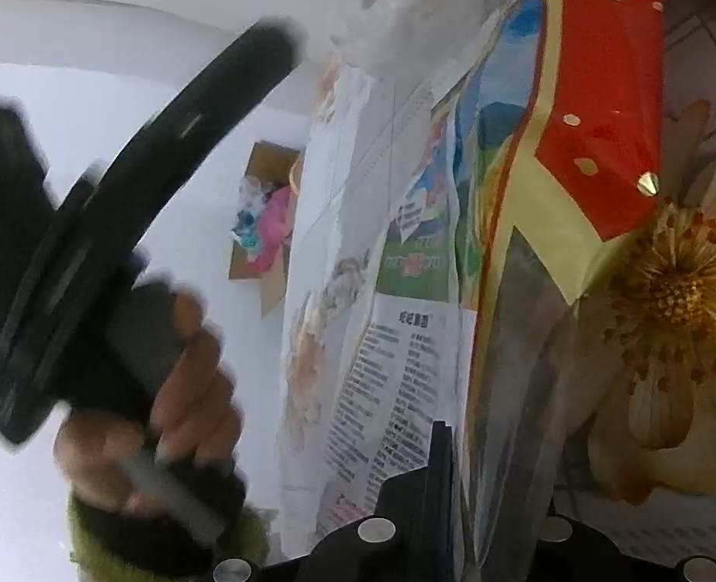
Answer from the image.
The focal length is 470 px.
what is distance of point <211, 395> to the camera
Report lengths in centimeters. 16.6 cm.
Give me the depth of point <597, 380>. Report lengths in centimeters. 10.9 cm.
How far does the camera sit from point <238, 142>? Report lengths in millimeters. 1279 mm.
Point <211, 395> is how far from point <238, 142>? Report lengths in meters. 1.237 m.
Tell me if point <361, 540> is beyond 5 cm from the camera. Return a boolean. True
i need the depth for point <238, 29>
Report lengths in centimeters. 115.2 cm.
